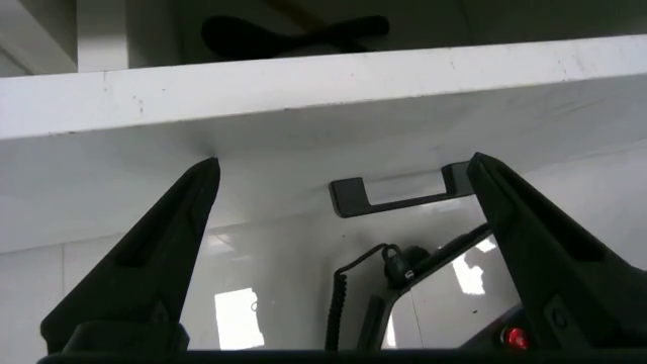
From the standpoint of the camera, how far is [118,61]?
0.147 m

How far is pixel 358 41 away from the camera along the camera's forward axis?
33.3 cm

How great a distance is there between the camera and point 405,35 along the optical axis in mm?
344

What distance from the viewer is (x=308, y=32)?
326mm
